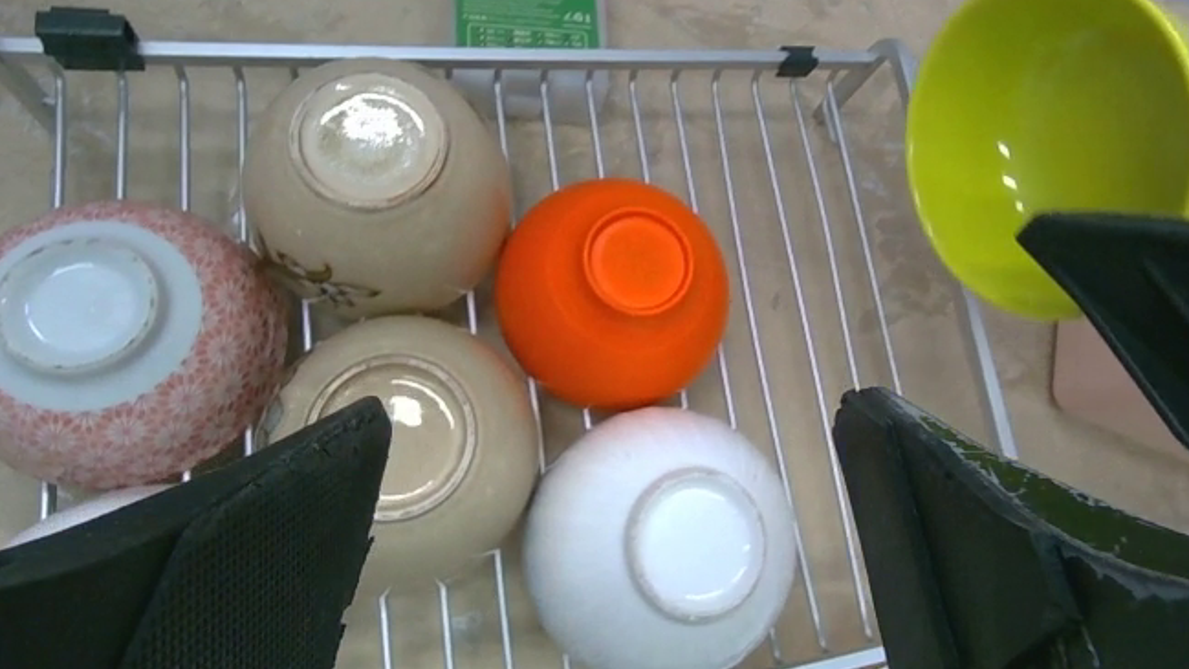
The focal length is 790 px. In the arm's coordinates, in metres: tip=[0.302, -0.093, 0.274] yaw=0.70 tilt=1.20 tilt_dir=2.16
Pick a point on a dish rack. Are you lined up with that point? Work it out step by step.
Dish rack: at (728, 127)
Where the gripper would land if lowered vertically: (521, 485)
Error right in the image: about 0.118 m
Error up in the image: about 0.219 m
Image right, in the arm's axes = (cos(yaw), sin(yaw)) = (cos(0.70), sin(0.70)) = (0.765, 0.644)
Image up, in the arm's axes = (-sin(yaw), cos(yaw)) = (-0.644, 0.765)
Move = error right * image right + error up * image up = 0.118 * (0.765, 0.644) + 0.219 * (-0.644, 0.765) = (-0.051, 0.244) m
Goal = tip + move = (0.302, -0.093) + (-0.051, 0.244) = (0.251, 0.151) m
Length of the move = sqrt((-0.051)^2 + 0.244^2) = 0.249 m
Lined up (within 0.02 m)? 0.249 >= 0.02, so no
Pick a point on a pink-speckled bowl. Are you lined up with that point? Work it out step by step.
Pink-speckled bowl: at (119, 325)
Where the gripper would land if lowered vertically: (521, 485)
Error right in the image: about -0.141 m
Error up in the image: about 0.045 m
Image right, in the arm's axes = (cos(yaw), sin(yaw)) = (cos(0.70), sin(0.70)) = (0.765, 0.644)
Image up, in the arm's axes = (-sin(yaw), cos(yaw)) = (-0.644, 0.765)
Move = error right * image right + error up * image up = -0.141 * (0.765, 0.644) + 0.045 * (-0.644, 0.765) = (-0.137, -0.056) m
Goal = tip + move = (0.302, -0.093) + (-0.137, -0.056) = (0.165, -0.149) m
Length of the move = sqrt((-0.137)^2 + (-0.056)^2) = 0.148 m
Lined up (within 0.02 m)? 0.148 >= 0.02, so no
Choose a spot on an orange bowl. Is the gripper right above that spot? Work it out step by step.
Orange bowl: at (609, 279)
Where the gripper would land if lowered vertically: (521, 485)
Error right in the image: about 0.028 m
Error up in the image: about 0.081 m
Image right, in the arm's axes = (cos(yaw), sin(yaw)) = (cos(0.70), sin(0.70)) = (0.765, 0.644)
Image up, in the arm's axes = (-sin(yaw), cos(yaw)) = (-0.644, 0.765)
Move = error right * image right + error up * image up = 0.028 * (0.765, 0.644) + 0.081 * (-0.644, 0.765) = (-0.031, 0.080) m
Goal = tip + move = (0.302, -0.093) + (-0.031, 0.080) = (0.271, -0.013) m
Length of the move = sqrt((-0.031)^2 + 0.080^2) = 0.086 m
Lined up (within 0.02 m)? 0.086 >= 0.02, so no
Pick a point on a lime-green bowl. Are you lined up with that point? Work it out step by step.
Lime-green bowl: at (1074, 99)
Where the gripper would land if lowered vertically: (521, 485)
Error right in the image: about 0.166 m
Error up in the image: about 0.123 m
Image right, in the arm's axes = (cos(yaw), sin(yaw)) = (cos(0.70), sin(0.70)) = (0.765, 0.644)
Image up, in the arm's axes = (-sin(yaw), cos(yaw)) = (-0.644, 0.765)
Move = error right * image right + error up * image up = 0.166 * (0.765, 0.644) + 0.123 * (-0.644, 0.765) = (0.048, 0.201) m
Goal = tip + move = (0.302, -0.093) + (0.048, 0.201) = (0.350, 0.108) m
Length of the move = sqrt(0.048^2 + 0.201^2) = 0.207 m
Lined up (within 0.02 m)? 0.207 >= 0.02, so no
